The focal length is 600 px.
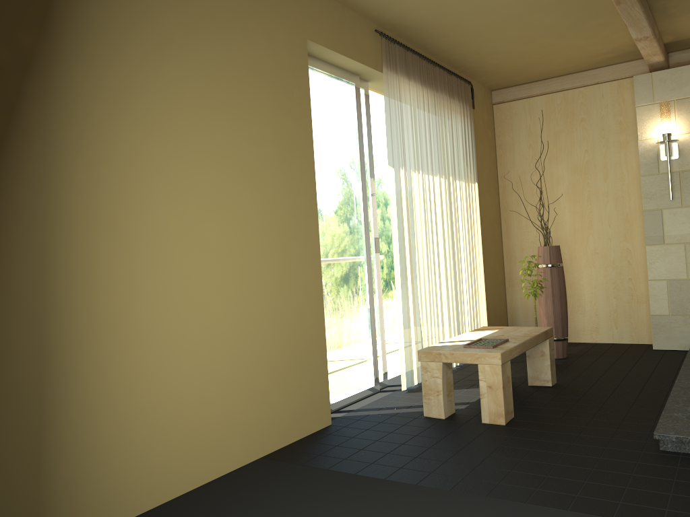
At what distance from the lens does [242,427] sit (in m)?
2.94

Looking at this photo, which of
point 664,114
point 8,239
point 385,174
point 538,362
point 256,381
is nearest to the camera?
point 8,239

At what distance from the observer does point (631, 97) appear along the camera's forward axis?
5602mm

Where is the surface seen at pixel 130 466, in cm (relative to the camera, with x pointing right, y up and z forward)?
(-86, -87, 240)

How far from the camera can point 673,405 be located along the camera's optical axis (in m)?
3.20

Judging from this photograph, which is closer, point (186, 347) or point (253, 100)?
point (186, 347)

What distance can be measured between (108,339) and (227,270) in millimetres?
716

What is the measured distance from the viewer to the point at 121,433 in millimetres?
2373

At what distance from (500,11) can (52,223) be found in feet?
11.1

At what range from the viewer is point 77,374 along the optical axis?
2.23 metres

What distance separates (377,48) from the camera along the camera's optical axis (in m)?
4.31

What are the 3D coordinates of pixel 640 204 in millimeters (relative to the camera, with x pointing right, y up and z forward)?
(2759, 415, 5579)

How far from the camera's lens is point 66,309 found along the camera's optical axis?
7.26ft

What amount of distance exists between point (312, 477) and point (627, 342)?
410 cm

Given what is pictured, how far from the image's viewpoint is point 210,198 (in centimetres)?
285

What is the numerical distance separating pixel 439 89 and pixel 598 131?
1788 millimetres

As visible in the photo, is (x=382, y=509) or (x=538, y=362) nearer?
(x=382, y=509)

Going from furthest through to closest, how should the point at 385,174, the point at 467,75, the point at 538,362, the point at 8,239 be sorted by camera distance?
the point at 385,174 > the point at 467,75 > the point at 538,362 > the point at 8,239

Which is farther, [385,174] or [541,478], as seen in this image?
[385,174]

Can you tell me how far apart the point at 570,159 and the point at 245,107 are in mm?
3935

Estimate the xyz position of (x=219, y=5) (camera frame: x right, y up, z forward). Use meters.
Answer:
(-0.63, 1.22, 2.99)

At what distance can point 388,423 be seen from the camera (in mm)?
3506

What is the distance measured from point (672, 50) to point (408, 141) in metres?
2.77
